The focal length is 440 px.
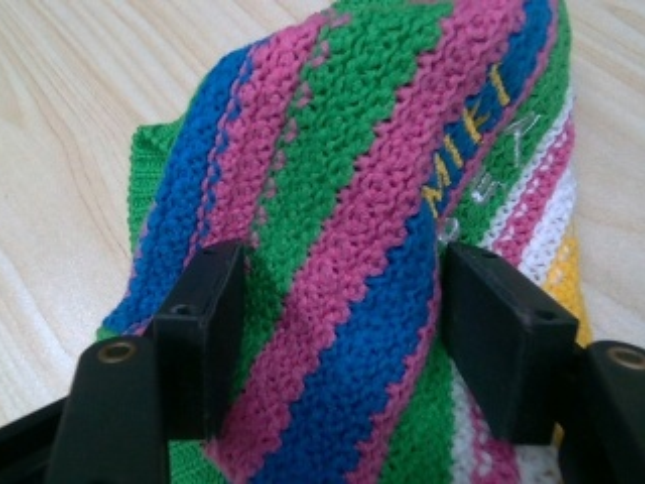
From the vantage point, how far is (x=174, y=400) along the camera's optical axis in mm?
66

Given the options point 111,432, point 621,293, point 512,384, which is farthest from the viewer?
point 621,293

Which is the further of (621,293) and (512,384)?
(621,293)

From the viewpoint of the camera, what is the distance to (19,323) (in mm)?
123

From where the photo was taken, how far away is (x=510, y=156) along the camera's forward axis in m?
0.099

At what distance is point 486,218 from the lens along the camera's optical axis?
0.099m

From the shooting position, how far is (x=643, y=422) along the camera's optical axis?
52 mm

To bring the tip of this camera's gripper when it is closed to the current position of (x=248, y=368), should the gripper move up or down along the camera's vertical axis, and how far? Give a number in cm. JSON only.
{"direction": "down", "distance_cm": 1.9}

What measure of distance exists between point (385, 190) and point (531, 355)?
0.039 metres

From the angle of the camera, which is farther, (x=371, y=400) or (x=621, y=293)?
(x=621, y=293)

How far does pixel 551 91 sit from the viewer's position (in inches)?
3.91

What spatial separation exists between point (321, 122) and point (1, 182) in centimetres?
11.8

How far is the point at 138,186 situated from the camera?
0.124m

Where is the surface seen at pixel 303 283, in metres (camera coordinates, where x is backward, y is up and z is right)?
(-0.090, -0.008, -0.004)

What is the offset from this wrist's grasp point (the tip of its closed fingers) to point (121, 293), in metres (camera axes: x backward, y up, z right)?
(-0.010, -0.008, -0.061)

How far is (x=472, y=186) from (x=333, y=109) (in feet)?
0.114

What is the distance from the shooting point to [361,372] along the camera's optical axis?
3.31 inches

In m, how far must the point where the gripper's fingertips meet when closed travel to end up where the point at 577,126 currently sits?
0.081

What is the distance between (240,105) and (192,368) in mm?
57

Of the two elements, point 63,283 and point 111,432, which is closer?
point 111,432

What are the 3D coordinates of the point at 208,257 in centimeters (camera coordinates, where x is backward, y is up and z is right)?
(-8.5, -0.3, -2.2)

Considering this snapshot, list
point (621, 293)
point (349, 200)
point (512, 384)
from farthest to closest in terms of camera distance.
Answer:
1. point (621, 293)
2. point (349, 200)
3. point (512, 384)

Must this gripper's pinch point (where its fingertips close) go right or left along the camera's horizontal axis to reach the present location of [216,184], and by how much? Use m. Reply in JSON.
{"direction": "left", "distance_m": 0.026}

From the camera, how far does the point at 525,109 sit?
9.8cm

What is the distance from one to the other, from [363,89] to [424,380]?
6.0 cm

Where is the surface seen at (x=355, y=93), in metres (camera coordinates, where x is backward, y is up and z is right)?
(-0.090, 0.030, 0.007)

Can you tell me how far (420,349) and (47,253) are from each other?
0.372 feet
